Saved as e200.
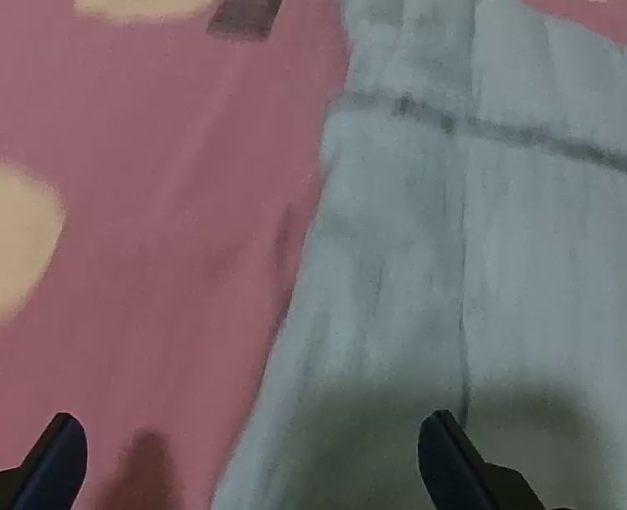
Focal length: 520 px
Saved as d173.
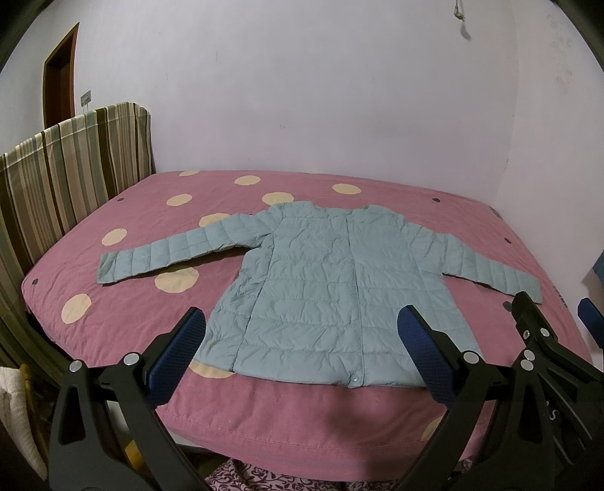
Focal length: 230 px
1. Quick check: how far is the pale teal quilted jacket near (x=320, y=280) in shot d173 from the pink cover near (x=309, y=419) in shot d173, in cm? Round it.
roughly 26cm
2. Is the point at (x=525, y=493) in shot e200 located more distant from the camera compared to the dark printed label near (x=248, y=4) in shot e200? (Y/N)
N
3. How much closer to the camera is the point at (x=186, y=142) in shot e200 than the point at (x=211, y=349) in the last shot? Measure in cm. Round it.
8cm
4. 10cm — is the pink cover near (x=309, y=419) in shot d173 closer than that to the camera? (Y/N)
N
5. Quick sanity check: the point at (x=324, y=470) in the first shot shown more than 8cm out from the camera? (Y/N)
Y
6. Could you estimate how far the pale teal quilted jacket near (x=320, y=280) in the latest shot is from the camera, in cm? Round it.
roughly 44cm
